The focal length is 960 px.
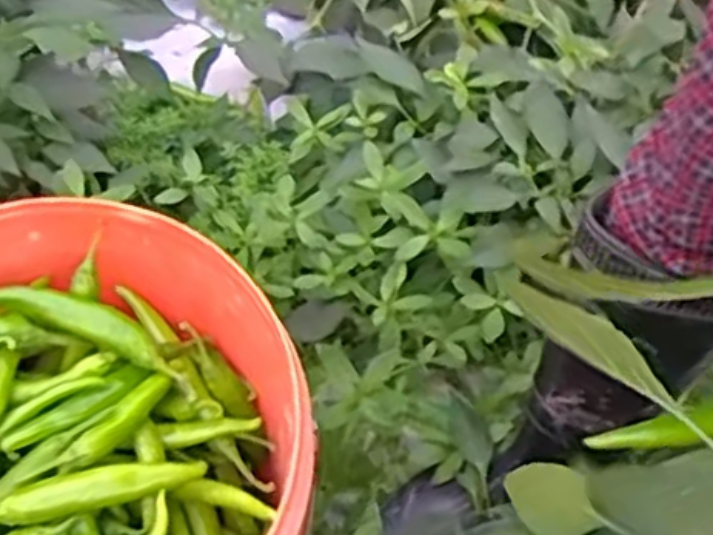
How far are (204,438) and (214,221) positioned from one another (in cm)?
42.6

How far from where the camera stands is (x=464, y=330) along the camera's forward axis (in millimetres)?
934

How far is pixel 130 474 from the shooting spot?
0.591 metres

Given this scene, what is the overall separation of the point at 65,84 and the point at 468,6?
42.4cm

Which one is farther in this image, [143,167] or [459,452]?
[143,167]

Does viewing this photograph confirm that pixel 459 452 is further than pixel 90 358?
Yes

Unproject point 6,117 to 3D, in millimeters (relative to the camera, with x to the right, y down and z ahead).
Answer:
(-346, -148, 941)

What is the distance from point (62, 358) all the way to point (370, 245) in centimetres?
35.9

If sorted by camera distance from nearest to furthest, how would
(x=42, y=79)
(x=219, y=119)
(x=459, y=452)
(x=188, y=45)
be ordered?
(x=459, y=452)
(x=42, y=79)
(x=219, y=119)
(x=188, y=45)

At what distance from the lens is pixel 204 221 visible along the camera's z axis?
102.7 centimetres

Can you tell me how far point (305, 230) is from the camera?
0.926 metres

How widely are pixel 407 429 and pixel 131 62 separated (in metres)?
0.533

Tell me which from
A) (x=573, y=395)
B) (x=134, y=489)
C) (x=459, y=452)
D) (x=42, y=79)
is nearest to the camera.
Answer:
(x=134, y=489)

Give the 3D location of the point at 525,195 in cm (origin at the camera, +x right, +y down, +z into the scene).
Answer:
(15.9, -6.8, 90.9)

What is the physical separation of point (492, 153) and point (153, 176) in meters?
0.369

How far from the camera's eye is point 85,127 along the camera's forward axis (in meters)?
1.021

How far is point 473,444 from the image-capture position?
84.8 cm

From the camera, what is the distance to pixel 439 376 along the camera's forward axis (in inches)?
39.39

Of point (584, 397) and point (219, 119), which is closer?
point (584, 397)

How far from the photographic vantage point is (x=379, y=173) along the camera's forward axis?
36.66 inches

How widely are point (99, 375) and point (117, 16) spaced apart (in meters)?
0.511

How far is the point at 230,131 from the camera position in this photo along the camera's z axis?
42.30 inches

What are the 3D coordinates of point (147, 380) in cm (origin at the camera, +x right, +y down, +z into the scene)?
(-13.8, 7.4, 63.0)
